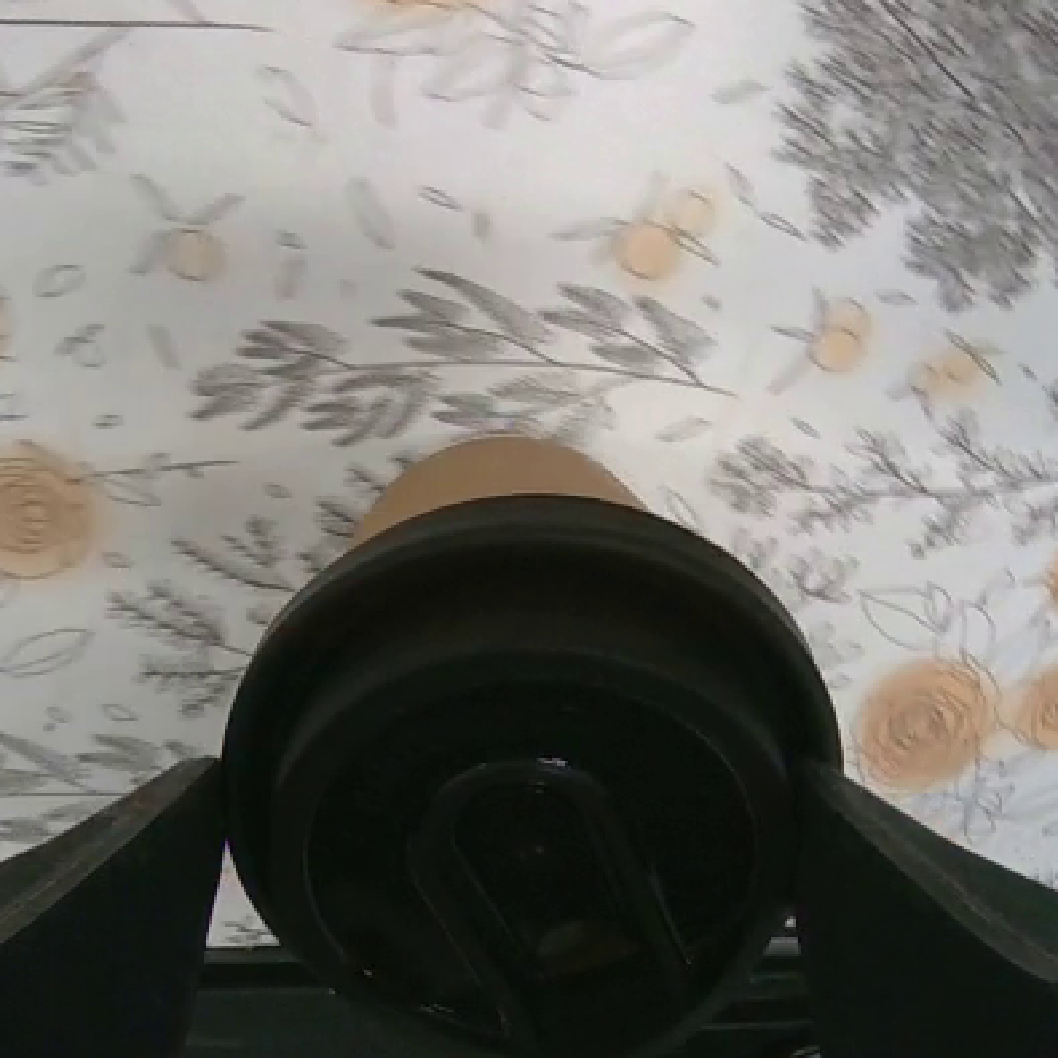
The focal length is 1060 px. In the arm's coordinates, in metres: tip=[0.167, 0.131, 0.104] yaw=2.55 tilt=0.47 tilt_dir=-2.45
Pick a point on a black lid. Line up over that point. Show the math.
Black lid: at (518, 735)
Spot straight below the gripper: (505, 789)
Gap right in the picture ~ 0.001 m
Gap up in the picture ~ 0.014 m
Picture right, in the arm's axes = (cos(yaw), sin(yaw)) = (cos(2.55), sin(2.55)) = (-0.830, 0.558)
Picture up, in the arm's axes = (-sin(yaw), cos(yaw)) = (-0.558, -0.830)
Move = gap right * picture right + gap up * picture up = 0.001 * (-0.830, 0.558) + 0.014 * (-0.558, -0.830) = (-0.009, -0.011) m
New position = tip + move = (0.167, 0.131) + (-0.009, -0.011) = (0.158, 0.120) m
Length of the move = sqrt((-0.009)**2 + (-0.011)**2) = 0.014 m
Lined up before the move (within 0.02 m)? 0.014 < 0.02, so yes
